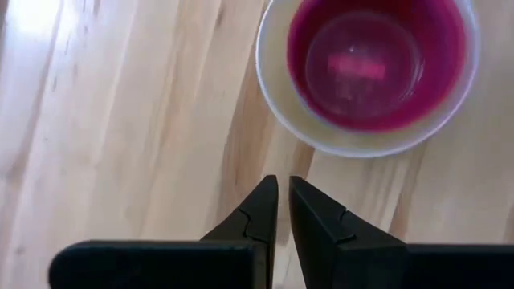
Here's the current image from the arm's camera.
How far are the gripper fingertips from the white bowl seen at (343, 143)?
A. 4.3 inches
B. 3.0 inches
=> A
